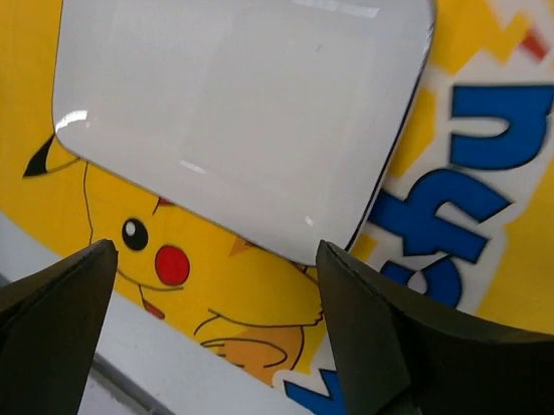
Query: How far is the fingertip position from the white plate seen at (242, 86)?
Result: Approximately 4.8 in.
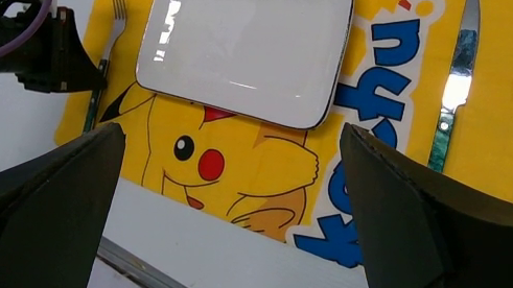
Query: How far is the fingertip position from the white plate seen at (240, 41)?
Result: Approximately 11.8 in.
